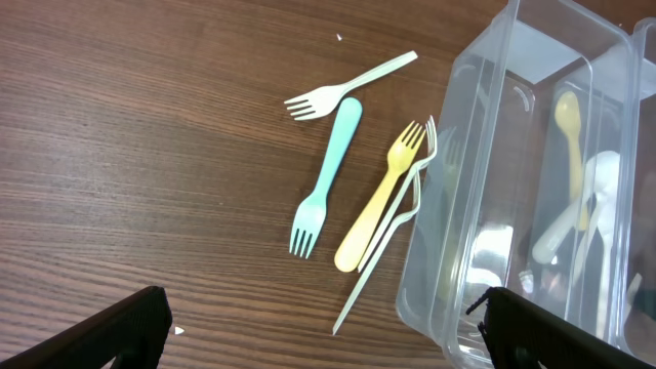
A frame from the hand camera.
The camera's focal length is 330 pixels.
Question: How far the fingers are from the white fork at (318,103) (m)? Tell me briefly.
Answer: Looks like 0.247 m.

